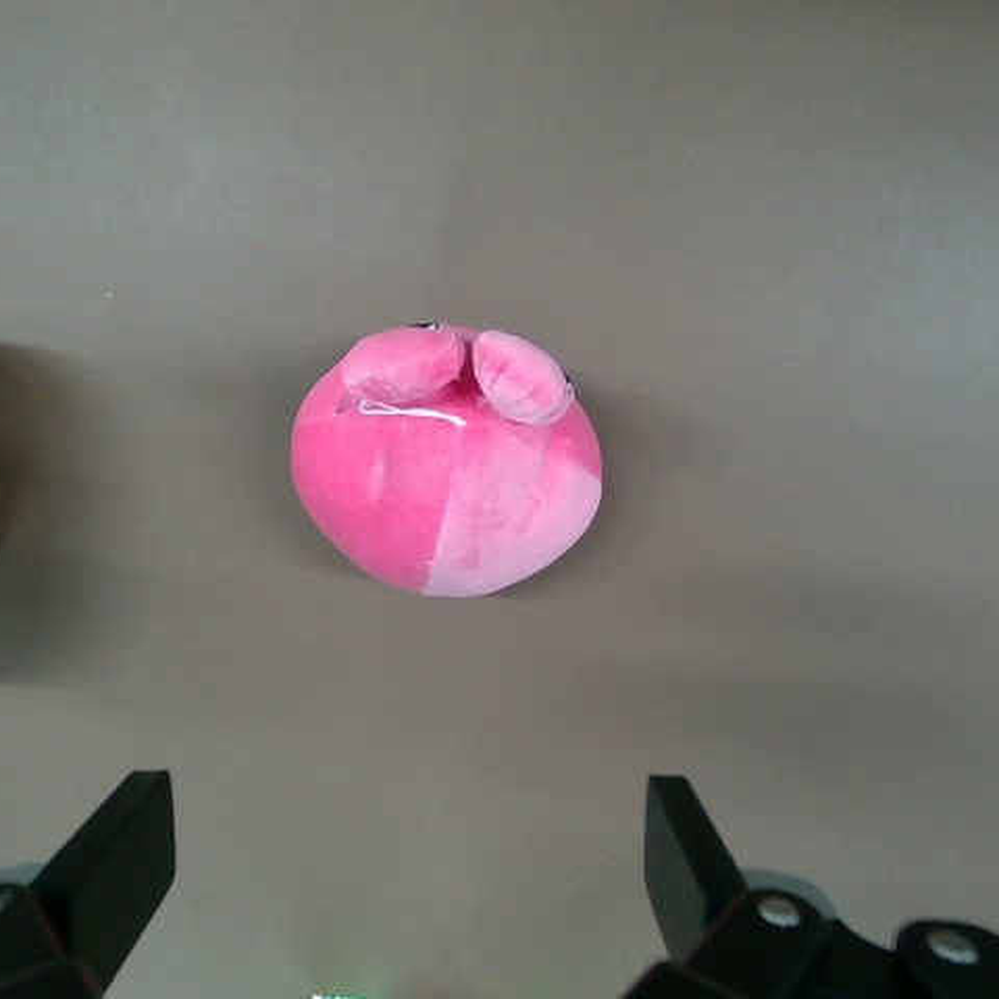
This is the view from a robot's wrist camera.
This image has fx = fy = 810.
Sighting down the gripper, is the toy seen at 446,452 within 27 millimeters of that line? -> Nope.
